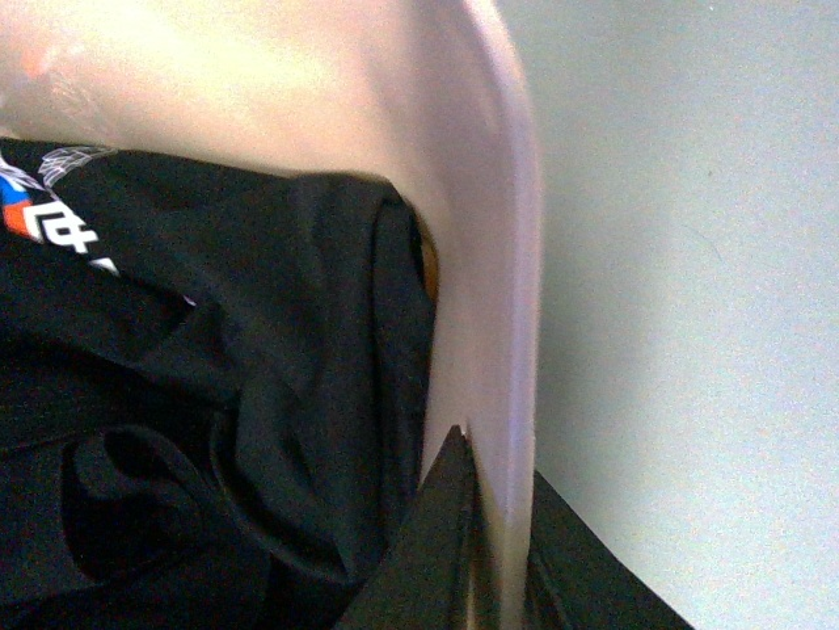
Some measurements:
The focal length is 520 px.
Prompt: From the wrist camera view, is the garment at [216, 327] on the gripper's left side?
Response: Yes

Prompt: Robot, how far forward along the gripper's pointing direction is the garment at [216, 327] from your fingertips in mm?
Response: Approximately 108 millimeters.

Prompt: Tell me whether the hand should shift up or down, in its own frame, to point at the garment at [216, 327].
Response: Down.

